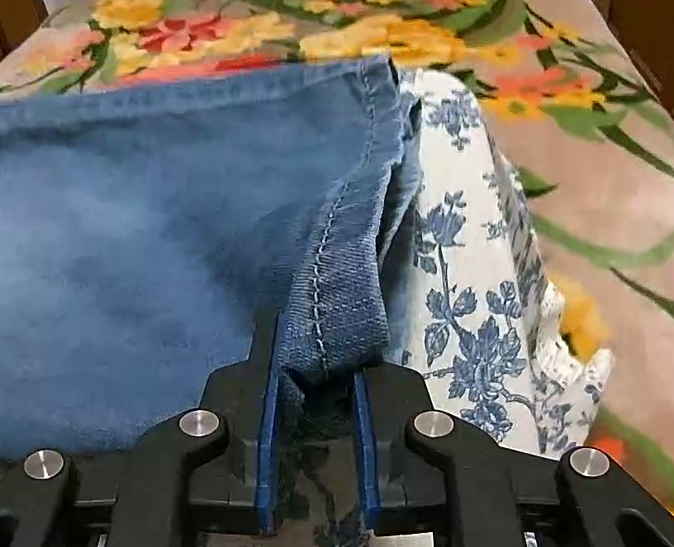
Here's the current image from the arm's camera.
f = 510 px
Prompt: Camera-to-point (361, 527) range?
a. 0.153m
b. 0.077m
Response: a

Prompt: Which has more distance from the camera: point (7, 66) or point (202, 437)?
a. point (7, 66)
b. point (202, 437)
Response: a

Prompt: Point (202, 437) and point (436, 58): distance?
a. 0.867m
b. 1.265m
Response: a

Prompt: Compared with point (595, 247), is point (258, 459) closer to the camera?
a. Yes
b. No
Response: a

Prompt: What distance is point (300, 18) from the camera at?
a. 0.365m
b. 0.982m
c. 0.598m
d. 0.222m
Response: b

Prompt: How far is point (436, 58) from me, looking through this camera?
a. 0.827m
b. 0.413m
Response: a

